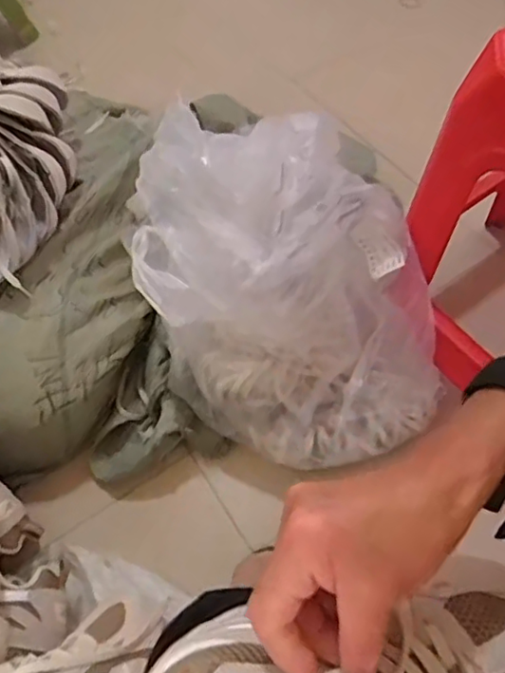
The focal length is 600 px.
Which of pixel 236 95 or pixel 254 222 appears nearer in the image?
pixel 254 222

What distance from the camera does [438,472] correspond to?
27.5 cm

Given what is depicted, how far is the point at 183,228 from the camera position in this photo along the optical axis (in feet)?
2.293

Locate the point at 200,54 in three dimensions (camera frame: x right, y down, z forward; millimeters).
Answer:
(-142, -771, 1579)

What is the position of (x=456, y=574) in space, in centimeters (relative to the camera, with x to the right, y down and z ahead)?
(11.5, 13.4, 34.5)

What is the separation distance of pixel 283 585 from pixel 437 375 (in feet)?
1.871

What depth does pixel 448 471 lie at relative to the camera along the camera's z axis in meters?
0.275

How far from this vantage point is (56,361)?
2.493 feet

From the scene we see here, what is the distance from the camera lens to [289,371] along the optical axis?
756mm

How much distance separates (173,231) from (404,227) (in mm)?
274

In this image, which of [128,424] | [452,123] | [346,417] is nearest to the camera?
[452,123]

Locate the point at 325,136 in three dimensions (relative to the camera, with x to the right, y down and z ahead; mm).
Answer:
(90, -249, 721)

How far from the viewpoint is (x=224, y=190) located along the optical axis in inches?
26.00

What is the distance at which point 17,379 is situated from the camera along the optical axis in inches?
28.93

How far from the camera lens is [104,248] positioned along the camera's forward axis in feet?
2.748

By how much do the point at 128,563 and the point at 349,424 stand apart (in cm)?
31.7

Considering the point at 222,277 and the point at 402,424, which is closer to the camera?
the point at 222,277

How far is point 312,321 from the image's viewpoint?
705 mm

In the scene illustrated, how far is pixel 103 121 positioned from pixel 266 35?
2.929ft

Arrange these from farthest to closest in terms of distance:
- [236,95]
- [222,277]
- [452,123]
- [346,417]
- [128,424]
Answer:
[236,95]
[128,424]
[346,417]
[222,277]
[452,123]

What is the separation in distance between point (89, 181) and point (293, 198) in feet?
1.136

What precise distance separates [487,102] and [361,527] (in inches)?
16.73

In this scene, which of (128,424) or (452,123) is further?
(128,424)
